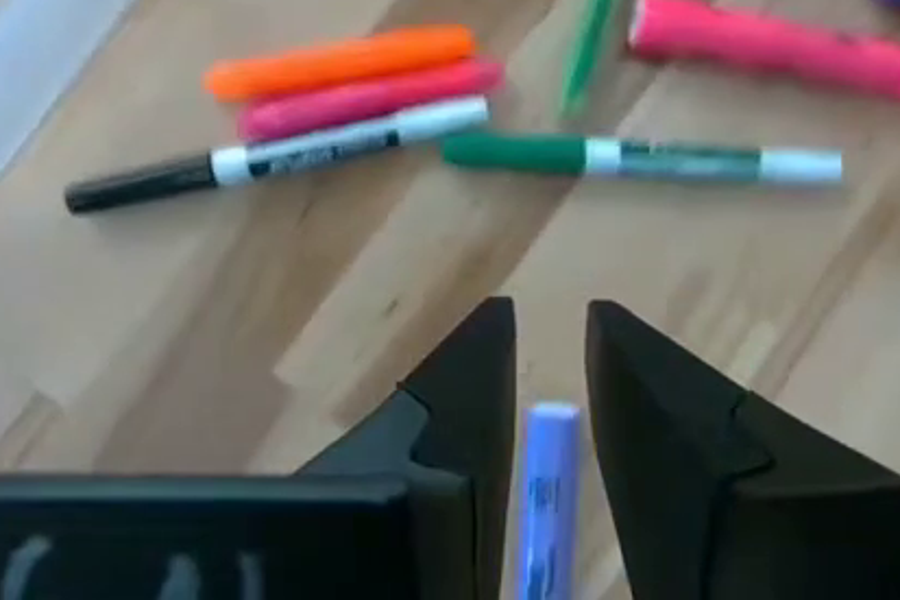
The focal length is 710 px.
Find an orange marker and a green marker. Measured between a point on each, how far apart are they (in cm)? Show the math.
Orange marker: at (417, 46), depth ≈ 23.2 cm
Green marker: at (582, 156), depth ≈ 23.3 cm
Difference in the image plane ≈ 6.5 cm
Depth difference = 23.3 − 23.2 = 0.1 cm
Straight-line distance = √(difference in the image plane² + depth difference²) = √(6.5² + 0.1²) = 6.5 cm
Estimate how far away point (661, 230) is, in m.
0.24
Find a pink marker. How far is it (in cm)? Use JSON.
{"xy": [683, 29], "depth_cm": 23.3}
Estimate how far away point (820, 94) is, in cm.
25.0
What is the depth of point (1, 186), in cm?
22.8
